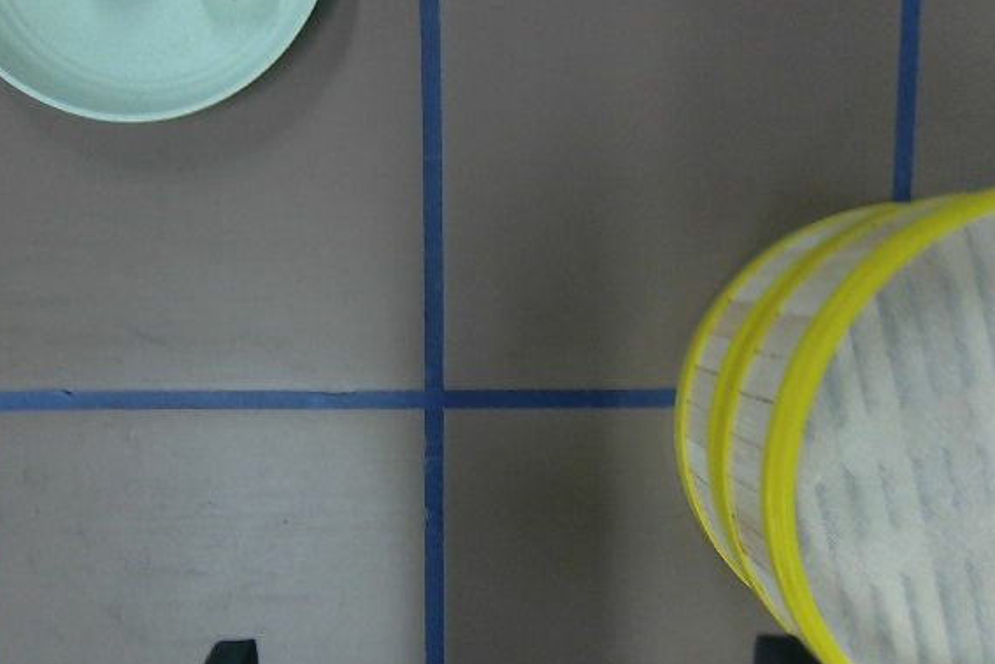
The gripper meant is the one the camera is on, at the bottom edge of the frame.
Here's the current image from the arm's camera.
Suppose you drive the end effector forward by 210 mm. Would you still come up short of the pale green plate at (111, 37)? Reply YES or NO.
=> YES.
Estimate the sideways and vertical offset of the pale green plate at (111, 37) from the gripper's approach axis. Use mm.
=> The gripper should go 175 mm to the left and 194 mm up.
